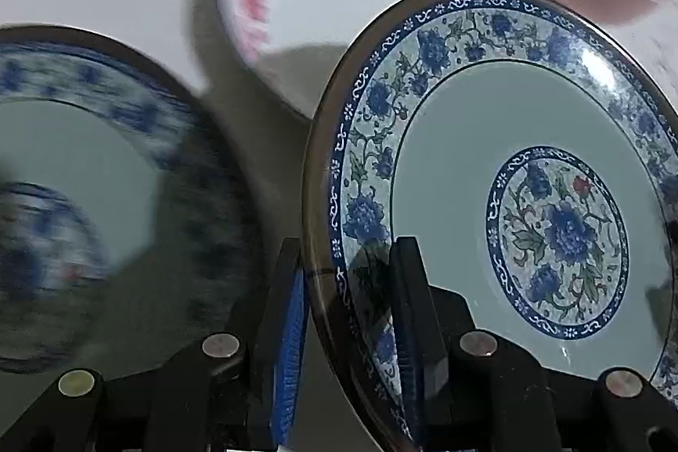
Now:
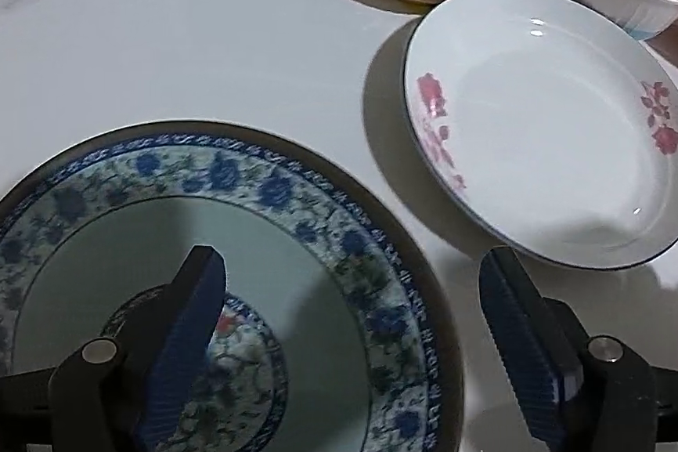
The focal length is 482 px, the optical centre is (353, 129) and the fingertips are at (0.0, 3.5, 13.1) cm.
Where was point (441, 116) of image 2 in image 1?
[259, 21]
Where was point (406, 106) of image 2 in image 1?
[223, 8]
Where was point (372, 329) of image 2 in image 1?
[192, 220]
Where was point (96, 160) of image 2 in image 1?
out of view
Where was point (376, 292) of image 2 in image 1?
[195, 184]
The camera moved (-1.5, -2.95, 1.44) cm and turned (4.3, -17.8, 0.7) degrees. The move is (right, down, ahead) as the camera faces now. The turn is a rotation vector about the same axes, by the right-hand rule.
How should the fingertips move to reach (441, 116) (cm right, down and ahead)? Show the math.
Match in image 1: (259, 21)
Lens distortion: small
Without the rotation = (259, 21) rotated by (-4.3, 17.8, -0.7) degrees = (409, 60)
Shift in y = 60 - 116 = -56 px
Pixels from centre = 60 - 129 = -69 px
Depth = (focal length × move down - pixels from centre × move ahead) / shift = (482 × (-2.95) - (-69) × 1.44) / (-56) = (-1421.9 - (-99.36)) / (-56) = -1322.54 / (-56) = 23.6 cm
Right of the camera = (x - centre x) × depth / focal length = (441 - 353) × 23.6 / 482 = 4.3 cm
Down from the camera = (y - centre y) × depth / focal length = (116 - 129) × 23.6 / 482 = -0.6 cm
From the fingertips = (right, down, depth) - fingertips = (4.3, -0.6, 23.6) - (0.0, 3.5, 13.1) = (4.3, -4.1, 10.5) cm
Between the fingers? no
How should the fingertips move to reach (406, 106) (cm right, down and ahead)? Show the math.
Match in image 1: (223, 8)
Lens distortion: too large to triangulate
Estimated depth ≈ 20.4 cm
Right of the camera = (x - centre x) × depth / focal length = (406 - 353) × 20.4 / 482 = 2.2 cm
Down from the camera = (y - centre y) × depth / focal length = (106 - 129) × 20.4 / 482 = -1.0 cm
From the fingertips = (right, down, depth) - fingertips = (2.2, -1.0, 20.4) - (0.0, 3.5, 13.1) = (2.2, -4.5, 7.3) cm
Between the fingers? no
